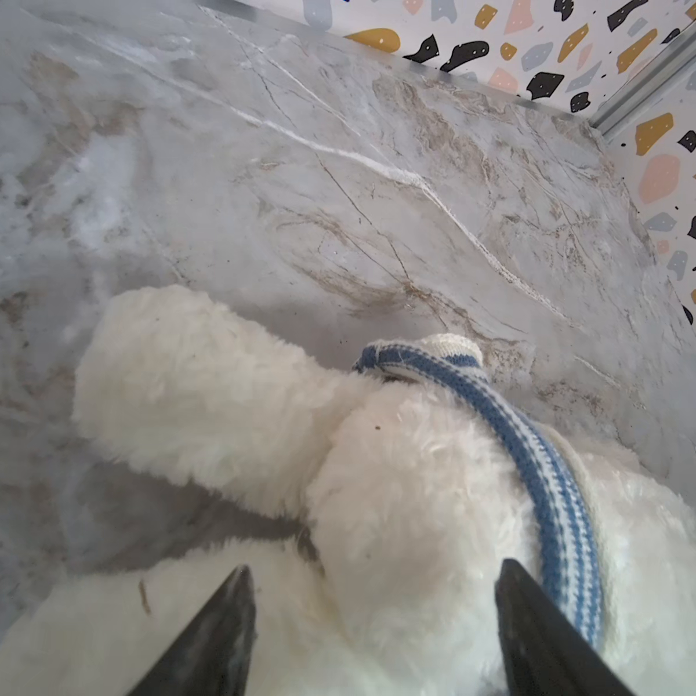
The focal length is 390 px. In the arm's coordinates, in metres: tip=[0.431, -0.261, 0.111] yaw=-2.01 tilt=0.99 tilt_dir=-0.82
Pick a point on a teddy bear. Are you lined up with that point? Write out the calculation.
Teddy bear: at (426, 484)
Where the gripper would land if lowered vertically: (259, 577)
Gap right in the picture ≈ 0.022 m
Gap up in the picture ≈ 0.026 m
Picture right, in the arm's axes = (cos(yaw), sin(yaw)) = (cos(-2.01), sin(-2.01)) = (-0.425, -0.905)
Picture up, in the arm's axes = (-sin(yaw), cos(yaw)) = (0.905, -0.425)
Move = gap right * picture right + gap up * picture up = 0.022 * (-0.425, -0.905) + 0.026 * (0.905, -0.425) = (0.014, -0.031) m
New position = tip + move = (0.431, -0.261) + (0.014, -0.031) = (0.445, -0.292) m
Distance to move = sqrt(0.014^2 + (-0.031)^2) = 0.034 m
Lined up (within 0.02 m)? 0.034 >= 0.02, so no
